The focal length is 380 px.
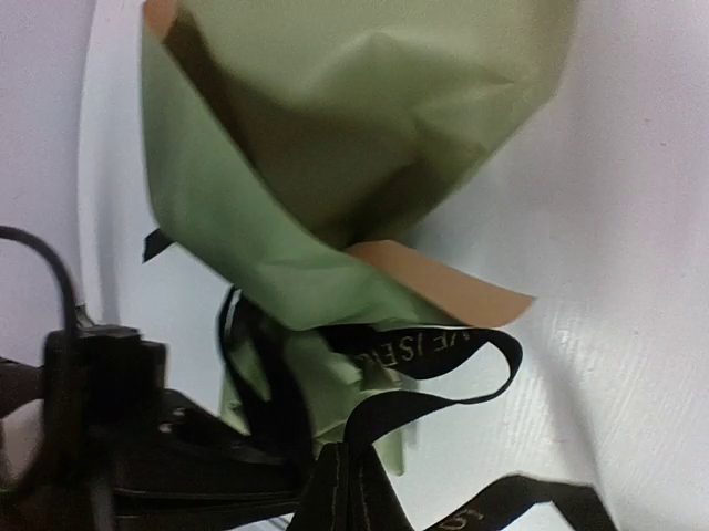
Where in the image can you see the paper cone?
[334, 133]

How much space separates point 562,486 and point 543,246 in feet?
0.479

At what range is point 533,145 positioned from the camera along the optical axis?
0.552ft

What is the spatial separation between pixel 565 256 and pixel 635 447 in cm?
11.9

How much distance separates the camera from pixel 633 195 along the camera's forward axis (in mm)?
143

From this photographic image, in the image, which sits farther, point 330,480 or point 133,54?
point 133,54

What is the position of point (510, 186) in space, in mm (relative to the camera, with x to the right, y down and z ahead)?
(83, -41, 180)

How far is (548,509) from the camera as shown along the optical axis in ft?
0.590

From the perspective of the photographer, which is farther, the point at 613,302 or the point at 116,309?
the point at 116,309

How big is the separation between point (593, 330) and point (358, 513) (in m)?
0.157

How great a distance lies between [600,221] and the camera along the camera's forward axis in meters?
0.155

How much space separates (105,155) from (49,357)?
0.501 meters

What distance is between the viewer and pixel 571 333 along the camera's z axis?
0.172m

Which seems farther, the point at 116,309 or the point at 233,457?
the point at 116,309

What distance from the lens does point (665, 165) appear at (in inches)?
5.13

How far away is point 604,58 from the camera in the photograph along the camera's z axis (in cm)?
13.6

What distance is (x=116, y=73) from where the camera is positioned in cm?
44.0

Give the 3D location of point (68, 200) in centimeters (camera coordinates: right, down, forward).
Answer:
(-49.1, -11.6, 54.3)
